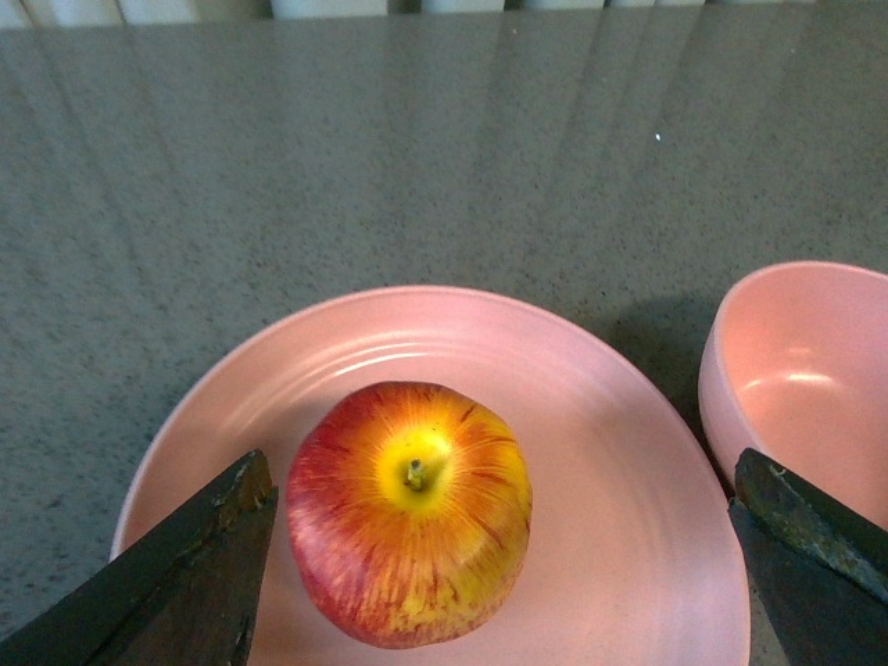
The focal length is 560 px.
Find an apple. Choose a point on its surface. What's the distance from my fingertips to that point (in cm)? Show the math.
Where the fingertips would meet: at (492, 457), depth ≈ 10.2 cm
Apple: at (411, 514), depth ≈ 13.4 cm
Forward = object depth − fingertip depth = 13.4 − 10.2 = 3.2 cm
Right of the fingertips ≈ -1.7 cm
Down from the fingertips ≈ 2.0 cm
Distance = √(forward² + right² + down²) = √(3.2² + (-1.7)² + 2.0²) = 4.1 cm
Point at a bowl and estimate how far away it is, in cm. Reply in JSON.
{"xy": [799, 389], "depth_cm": 25.6}
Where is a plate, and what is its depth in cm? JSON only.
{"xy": [611, 487], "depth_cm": 21.0}
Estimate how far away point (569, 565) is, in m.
0.195
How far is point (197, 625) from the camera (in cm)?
7.4
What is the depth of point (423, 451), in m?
0.145
